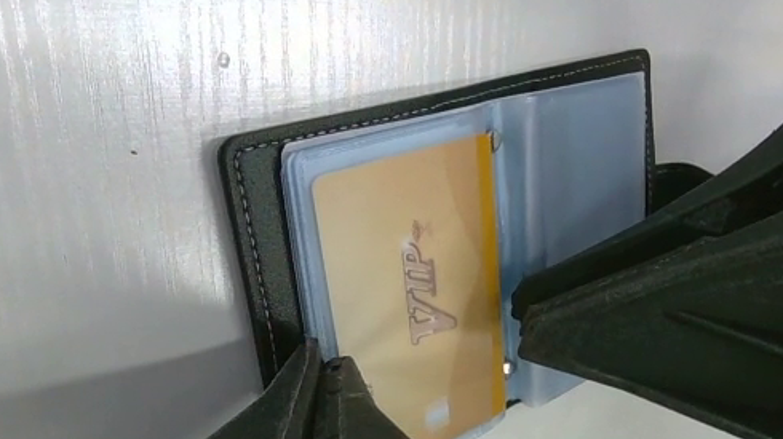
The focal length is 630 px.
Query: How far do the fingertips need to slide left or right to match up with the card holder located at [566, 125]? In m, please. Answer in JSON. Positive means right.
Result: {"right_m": 0.070}
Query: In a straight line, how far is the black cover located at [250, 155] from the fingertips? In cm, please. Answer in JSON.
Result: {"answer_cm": 5.3}
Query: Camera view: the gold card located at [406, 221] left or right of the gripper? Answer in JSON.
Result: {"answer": "right"}
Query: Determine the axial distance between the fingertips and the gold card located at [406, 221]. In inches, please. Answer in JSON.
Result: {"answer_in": 1.3}
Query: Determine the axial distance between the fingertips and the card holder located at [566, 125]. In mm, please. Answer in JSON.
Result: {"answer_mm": 74}
